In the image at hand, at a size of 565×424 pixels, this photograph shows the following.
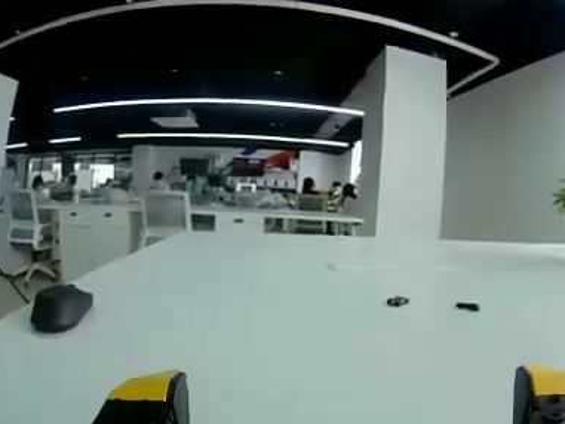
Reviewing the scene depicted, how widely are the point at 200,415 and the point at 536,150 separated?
3137mm

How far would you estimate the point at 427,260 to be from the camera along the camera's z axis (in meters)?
0.705

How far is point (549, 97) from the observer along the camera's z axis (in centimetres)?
191.2

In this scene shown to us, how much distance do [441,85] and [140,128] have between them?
16.181 ft

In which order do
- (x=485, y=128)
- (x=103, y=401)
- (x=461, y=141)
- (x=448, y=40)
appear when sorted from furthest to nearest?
(x=461, y=141)
(x=485, y=128)
(x=448, y=40)
(x=103, y=401)

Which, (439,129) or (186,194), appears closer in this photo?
(186,194)

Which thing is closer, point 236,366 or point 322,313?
point 236,366

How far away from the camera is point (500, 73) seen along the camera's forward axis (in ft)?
8.433

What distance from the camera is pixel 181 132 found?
17.325ft

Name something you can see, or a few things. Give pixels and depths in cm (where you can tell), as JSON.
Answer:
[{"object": "white worktop", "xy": [298, 360], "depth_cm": 24.5}, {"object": "black mouse", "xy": [61, 307]}]

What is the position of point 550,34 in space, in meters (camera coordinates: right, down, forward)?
(2.292, -1.707, 1.703)

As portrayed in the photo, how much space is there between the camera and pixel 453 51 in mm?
2656

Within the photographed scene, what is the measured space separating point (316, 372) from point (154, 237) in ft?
7.897

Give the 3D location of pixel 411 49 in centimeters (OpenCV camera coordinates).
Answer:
(130.2, -178.6, 285.2)

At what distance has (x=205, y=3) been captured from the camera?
239.6 cm

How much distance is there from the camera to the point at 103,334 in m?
0.259

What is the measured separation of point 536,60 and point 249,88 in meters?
3.859

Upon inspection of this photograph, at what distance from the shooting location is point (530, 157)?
2218mm
